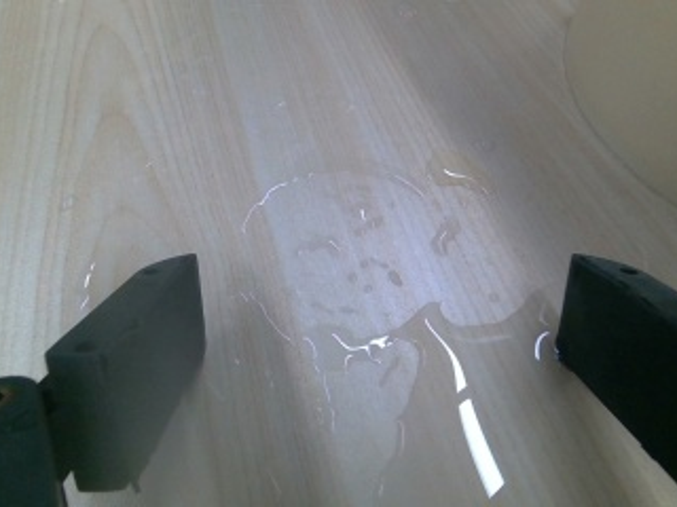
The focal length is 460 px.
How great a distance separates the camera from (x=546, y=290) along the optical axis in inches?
4.30

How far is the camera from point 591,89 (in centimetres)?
13.3

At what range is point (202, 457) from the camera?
9.2cm

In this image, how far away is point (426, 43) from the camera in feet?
0.501

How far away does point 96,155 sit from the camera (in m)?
0.131

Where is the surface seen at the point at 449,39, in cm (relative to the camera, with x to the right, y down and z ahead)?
(3.7, -7.2, 15.4)

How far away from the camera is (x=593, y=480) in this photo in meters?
0.090

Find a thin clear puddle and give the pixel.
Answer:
(369, 263)

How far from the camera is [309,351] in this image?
4.04 inches

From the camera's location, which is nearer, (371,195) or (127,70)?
(371,195)

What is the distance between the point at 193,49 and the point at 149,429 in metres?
0.129

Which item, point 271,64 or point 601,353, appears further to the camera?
point 271,64

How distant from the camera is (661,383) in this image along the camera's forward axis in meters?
0.068

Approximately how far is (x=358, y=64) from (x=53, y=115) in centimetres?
9.5

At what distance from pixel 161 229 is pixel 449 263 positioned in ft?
0.241

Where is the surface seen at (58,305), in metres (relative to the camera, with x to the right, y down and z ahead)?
(-0.066, 0.012, 0.108)

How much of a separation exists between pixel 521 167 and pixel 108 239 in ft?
0.366

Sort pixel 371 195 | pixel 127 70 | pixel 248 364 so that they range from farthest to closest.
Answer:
pixel 127 70, pixel 371 195, pixel 248 364
